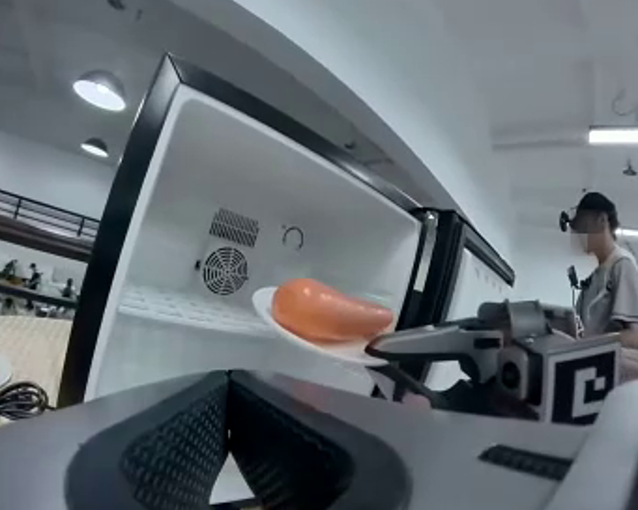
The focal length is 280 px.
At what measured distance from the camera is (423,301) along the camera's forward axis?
1.276ft

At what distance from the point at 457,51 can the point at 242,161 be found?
8.883ft

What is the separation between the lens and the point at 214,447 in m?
0.090

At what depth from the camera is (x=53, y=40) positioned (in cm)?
153.2

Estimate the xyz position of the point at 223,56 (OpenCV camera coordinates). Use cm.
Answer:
(-80.8, -191.3, 222.6)

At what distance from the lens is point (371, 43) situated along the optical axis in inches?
59.35

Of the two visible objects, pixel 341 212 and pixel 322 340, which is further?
pixel 341 212

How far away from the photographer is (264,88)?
2672 mm

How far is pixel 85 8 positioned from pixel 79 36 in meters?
0.435

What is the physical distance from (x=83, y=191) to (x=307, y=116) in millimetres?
3851

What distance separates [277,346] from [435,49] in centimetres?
253.0

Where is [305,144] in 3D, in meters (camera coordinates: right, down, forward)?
(-0.009, -0.104, 0.258)

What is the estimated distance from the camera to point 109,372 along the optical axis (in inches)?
12.38

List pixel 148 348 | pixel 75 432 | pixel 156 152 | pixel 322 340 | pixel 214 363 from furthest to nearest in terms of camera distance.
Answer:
pixel 214 363 > pixel 148 348 > pixel 322 340 > pixel 156 152 > pixel 75 432

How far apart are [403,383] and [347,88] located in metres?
1.563

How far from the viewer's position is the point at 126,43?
1.871 metres

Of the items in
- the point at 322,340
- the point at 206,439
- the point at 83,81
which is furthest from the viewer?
the point at 83,81

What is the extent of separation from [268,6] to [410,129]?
1.243 metres

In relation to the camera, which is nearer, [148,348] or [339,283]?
[148,348]

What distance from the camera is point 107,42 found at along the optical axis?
1.786 meters

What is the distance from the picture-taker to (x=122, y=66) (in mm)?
2133

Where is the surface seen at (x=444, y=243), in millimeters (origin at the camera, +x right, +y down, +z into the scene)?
(169, -13, 387)

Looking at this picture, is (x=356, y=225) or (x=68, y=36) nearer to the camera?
(x=356, y=225)
